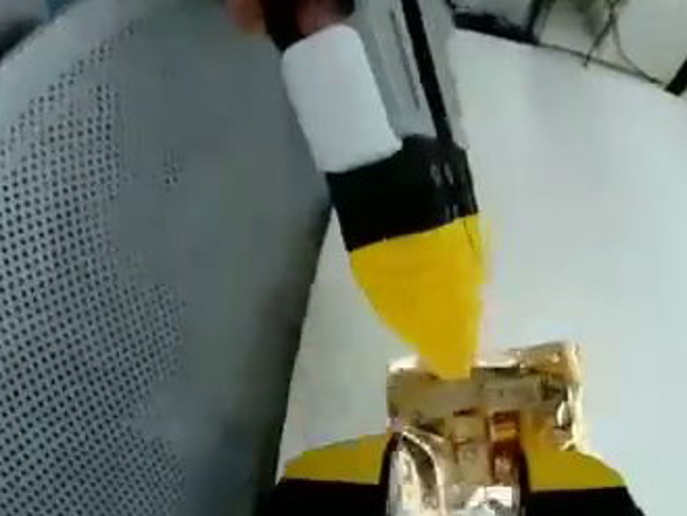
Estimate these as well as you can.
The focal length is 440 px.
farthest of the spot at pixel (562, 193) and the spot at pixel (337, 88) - The spot at pixel (562, 193).
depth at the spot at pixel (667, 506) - 16.5 cm.
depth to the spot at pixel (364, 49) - 7.7 cm.
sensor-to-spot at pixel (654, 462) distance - 18.0 cm.
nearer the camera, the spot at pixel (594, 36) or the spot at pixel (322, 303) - The spot at pixel (322, 303).
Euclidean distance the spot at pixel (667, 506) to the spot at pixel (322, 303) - 22.3 cm.
